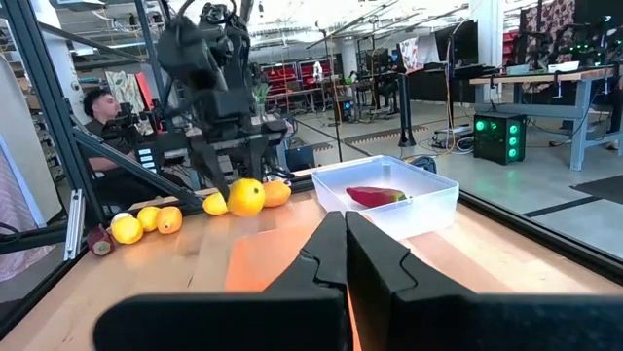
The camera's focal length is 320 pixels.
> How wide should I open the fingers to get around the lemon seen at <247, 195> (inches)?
1.9 in
